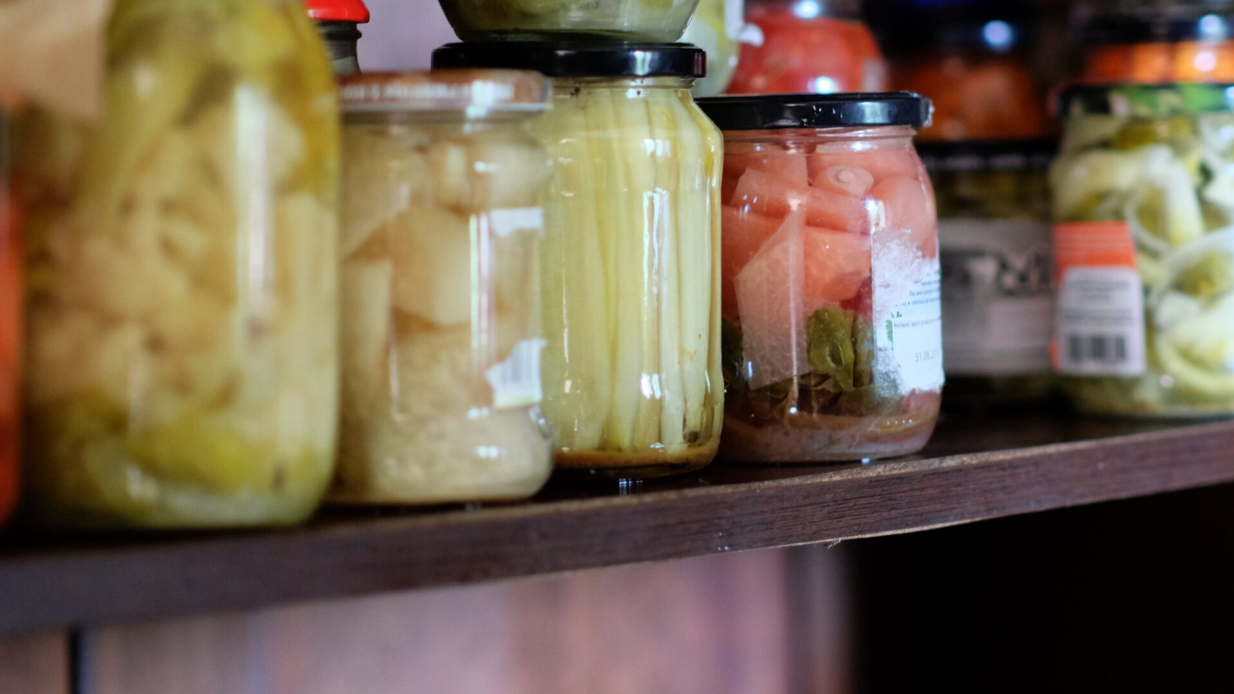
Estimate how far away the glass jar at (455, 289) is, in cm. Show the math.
Edges: (441, 70), (441, 502)
Physical span ~ 16.7 cm
Span in the image = 502 - 70 = 432 px
Focal length ~ 1660 px
Distance = focal length * physical span / span in the image = 1660 * 16.7 / 432 = 64.2 cm
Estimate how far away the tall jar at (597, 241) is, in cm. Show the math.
Edges: (565, 42), (654, 473)
Physical span ~ 18.9 cm
Span in the image = sqrt((654 - 565)**2 + (473 - 42)**2) = 440 px
Distance = focal length * physical span / span in the image = 1660 * 18.9 / 440 = 71.3 cm
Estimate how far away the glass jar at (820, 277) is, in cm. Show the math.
Edges: (813, 93), (834, 461)
Physical span ~ 17.0 cm
Span in the image = sqrt((834 - 813)**2 + (461 - 93)**2) = 369 px
Distance = focal length * physical span / span in the image = 1660 * 17.0 / 369 = 76.5 cm
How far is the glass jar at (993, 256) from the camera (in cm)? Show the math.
Edges: (985, 139), (993, 402)
Physical span ~ 15.4 cm
Span in the image = sqrt((993 - 985)**2 + (402 - 139)**2) = 263 px
Distance = focal length * physical span / span in the image = 1660 * 15.4 / 263 = 97.2 cm
